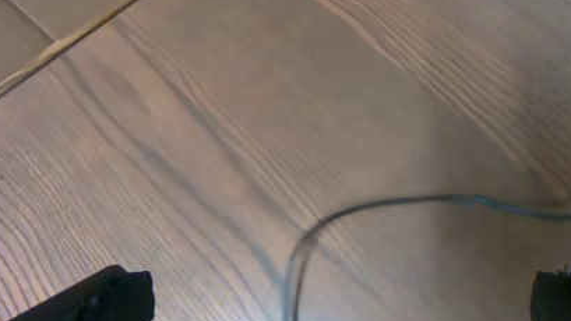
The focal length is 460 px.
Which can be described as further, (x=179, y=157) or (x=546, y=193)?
(x=179, y=157)

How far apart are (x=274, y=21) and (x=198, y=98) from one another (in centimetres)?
12.2

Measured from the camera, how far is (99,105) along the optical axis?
0.51 metres

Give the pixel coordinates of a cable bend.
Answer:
(312, 247)

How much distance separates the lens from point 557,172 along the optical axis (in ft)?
1.32

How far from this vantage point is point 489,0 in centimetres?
48.0

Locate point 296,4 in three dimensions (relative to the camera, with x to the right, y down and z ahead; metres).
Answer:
(0.013, -0.180, 0.518)

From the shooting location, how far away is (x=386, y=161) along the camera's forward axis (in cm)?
43.6

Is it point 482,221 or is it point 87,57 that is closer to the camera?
point 482,221

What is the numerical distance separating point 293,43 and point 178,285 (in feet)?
0.89

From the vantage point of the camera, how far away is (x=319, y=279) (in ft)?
1.35

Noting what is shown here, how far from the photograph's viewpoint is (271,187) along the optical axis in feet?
1.47

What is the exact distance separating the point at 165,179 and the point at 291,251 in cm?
14.7

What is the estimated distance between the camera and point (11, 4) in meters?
0.48

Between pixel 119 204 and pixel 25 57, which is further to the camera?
pixel 25 57

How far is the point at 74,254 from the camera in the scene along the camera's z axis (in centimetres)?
45.9

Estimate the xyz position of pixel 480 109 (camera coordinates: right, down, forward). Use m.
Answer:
(0.198, -0.051, 0.438)

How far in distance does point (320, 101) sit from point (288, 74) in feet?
0.16
